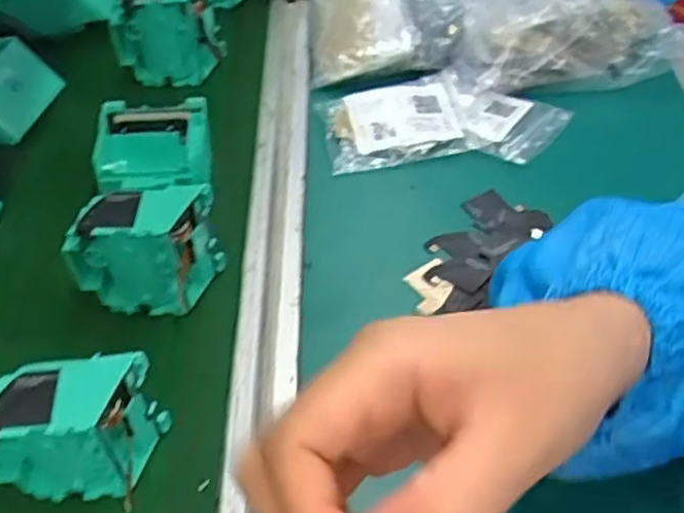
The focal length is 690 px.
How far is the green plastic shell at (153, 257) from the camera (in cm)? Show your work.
Endpoints: (61, 251), (223, 251)
Actual size ≈ 9.6 cm
Size in the image = 223 − 61 = 162 px
Distance = focal length × actual size / size in the image = 690 × 9.6 / 162 = 40.9 cm
